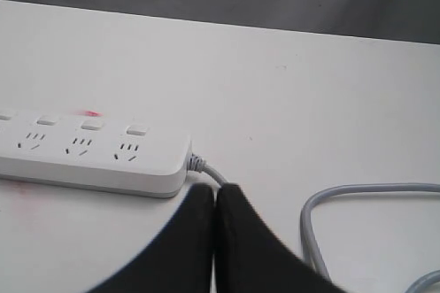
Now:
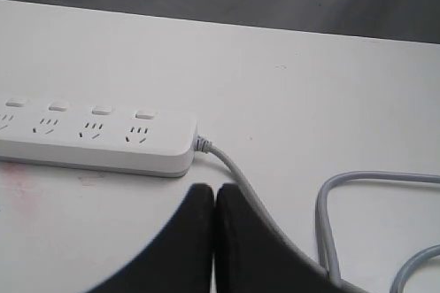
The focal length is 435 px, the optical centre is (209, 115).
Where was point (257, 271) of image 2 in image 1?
on the gripper
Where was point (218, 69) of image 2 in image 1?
[213, 77]
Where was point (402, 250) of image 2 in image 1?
[399, 275]
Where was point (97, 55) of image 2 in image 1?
[91, 62]
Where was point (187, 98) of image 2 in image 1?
[180, 108]
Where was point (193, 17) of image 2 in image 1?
[193, 17]
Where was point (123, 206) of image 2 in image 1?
[110, 226]
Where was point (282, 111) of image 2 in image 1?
[278, 122]
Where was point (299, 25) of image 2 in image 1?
[300, 26]
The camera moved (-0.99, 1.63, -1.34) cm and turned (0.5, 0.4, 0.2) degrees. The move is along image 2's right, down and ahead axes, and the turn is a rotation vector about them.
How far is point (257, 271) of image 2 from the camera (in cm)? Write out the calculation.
Same point in image 1: it moves with the camera, so can't triangulate
Estimated depth: about 7.3 cm
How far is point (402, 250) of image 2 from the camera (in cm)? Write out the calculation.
Same point in image 1: (399, 275)
Lens distortion: small
With the camera's turn undone = (399, 275) rotated by (-0.5, -0.4, -0.2) degrees = (397, 278)
Disparity in y = 278 - 250 = 28 px
Pixels from centre = 278 - 115 = 163 px
Depth = (focal length * move down - pixels from centre * move ahead) / disparity = (435 * 1.63 - 163 * (-1.34)) / 28 = (709.05 - (-218.42)) / 28 = 927.47 / 28 = 33.1 cm
